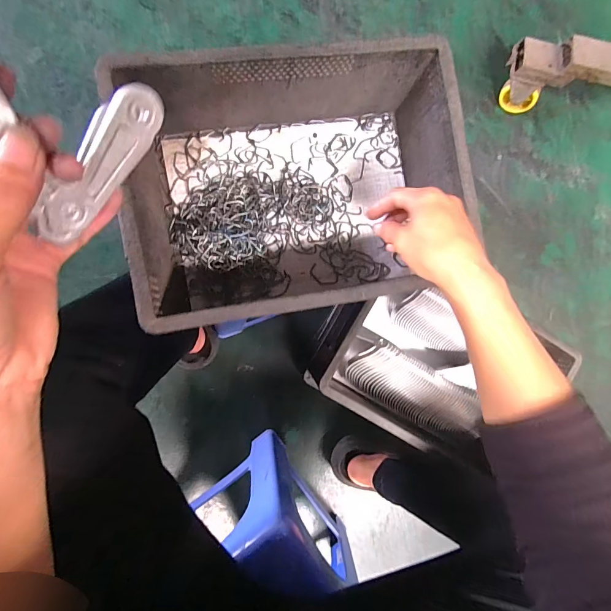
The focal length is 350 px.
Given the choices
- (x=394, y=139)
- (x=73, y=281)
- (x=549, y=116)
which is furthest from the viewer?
(x=549, y=116)

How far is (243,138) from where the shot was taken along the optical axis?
43.0 centimetres

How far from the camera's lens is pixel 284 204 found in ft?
1.436

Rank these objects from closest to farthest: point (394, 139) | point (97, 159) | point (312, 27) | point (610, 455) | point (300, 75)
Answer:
point (97, 159)
point (610, 455)
point (300, 75)
point (394, 139)
point (312, 27)

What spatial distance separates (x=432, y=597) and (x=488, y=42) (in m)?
1.018

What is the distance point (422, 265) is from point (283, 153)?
0.258 meters

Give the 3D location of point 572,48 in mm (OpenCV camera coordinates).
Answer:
(486, -467, 637)

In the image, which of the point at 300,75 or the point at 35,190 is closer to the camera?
the point at 35,190

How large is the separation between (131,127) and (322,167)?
315mm

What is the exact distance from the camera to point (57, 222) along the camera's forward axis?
16.5 centimetres

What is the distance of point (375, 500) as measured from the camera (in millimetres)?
728

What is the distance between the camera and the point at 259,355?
0.696 meters

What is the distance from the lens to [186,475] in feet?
2.105

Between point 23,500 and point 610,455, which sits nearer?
point 23,500

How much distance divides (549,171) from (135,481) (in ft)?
3.220

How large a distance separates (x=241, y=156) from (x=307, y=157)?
82mm

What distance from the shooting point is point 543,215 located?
79.1 centimetres

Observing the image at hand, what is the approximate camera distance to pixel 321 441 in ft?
2.310

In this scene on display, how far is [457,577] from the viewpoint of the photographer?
37.2 centimetres

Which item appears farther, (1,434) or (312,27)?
(312,27)

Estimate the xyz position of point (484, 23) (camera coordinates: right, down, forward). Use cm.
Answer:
(40.0, -63.0, 78.2)

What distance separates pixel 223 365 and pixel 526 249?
2.330 ft

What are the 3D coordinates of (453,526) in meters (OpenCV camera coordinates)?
(0.209, 0.311, 0.494)
